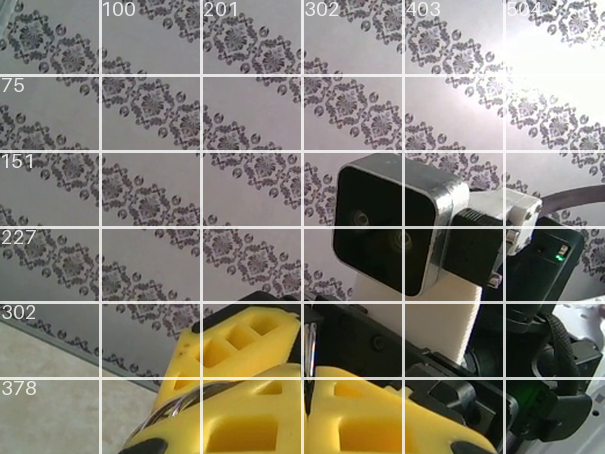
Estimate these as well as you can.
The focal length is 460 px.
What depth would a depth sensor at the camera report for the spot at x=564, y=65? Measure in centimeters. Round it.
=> 66 cm
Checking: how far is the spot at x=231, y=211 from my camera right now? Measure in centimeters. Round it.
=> 67 cm
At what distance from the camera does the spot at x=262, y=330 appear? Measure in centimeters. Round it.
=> 17 cm
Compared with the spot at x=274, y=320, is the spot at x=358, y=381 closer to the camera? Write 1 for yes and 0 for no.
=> 1
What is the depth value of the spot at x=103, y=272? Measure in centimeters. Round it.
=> 68 cm
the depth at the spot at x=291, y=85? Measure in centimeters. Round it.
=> 64 cm
